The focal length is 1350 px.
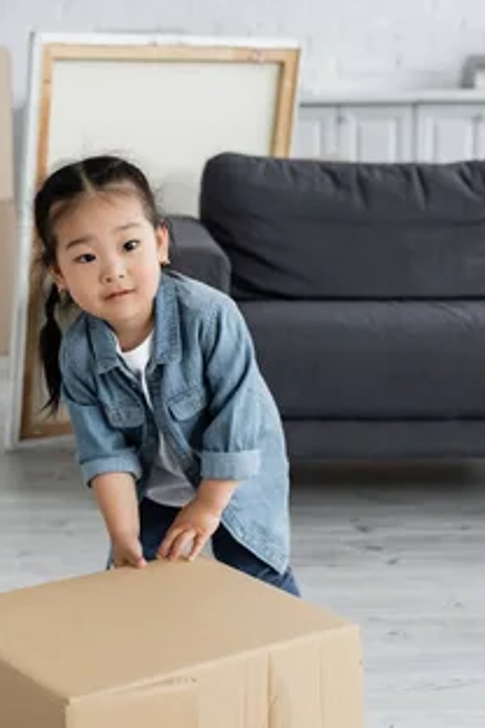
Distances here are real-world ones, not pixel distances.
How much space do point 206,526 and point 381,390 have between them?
109cm

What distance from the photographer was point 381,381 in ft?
8.69

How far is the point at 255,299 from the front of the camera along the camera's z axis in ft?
9.64

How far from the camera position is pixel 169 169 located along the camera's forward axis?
324 cm

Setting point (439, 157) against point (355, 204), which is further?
point (439, 157)

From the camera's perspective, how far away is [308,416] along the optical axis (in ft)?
8.75

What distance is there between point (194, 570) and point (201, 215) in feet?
5.33

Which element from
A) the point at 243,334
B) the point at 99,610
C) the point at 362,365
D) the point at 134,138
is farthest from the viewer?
the point at 134,138

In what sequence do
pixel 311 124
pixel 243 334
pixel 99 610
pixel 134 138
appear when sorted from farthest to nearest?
pixel 311 124
pixel 134 138
pixel 243 334
pixel 99 610

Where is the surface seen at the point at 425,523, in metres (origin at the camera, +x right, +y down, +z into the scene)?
(0.36, 0.31, 2.68)

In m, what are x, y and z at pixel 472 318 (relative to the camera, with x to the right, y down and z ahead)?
(0.46, -0.09, 2.73)

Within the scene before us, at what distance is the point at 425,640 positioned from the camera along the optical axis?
2.09 meters

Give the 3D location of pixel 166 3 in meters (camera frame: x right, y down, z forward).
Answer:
(-0.30, -1.41, 5.24)

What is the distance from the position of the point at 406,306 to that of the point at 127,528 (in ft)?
4.29

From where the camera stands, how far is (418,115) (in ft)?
16.3

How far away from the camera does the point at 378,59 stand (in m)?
5.37

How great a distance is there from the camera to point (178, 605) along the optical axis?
142cm

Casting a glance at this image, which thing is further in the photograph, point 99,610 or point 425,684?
point 425,684

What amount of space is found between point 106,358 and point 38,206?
0.66 ft

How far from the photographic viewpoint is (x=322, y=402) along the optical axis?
2651mm

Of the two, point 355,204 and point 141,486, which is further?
point 355,204

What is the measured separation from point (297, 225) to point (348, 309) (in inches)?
10.8

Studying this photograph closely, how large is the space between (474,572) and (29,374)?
1180 millimetres
